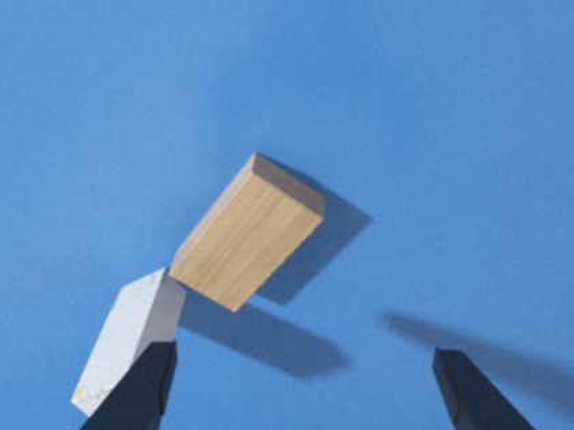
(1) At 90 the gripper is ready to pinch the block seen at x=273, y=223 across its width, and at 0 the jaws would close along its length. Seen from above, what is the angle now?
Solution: 55°.
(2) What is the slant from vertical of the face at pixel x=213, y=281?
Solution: 90°.
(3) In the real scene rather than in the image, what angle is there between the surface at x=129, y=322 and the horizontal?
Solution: 90°.
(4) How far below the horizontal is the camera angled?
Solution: 57°.
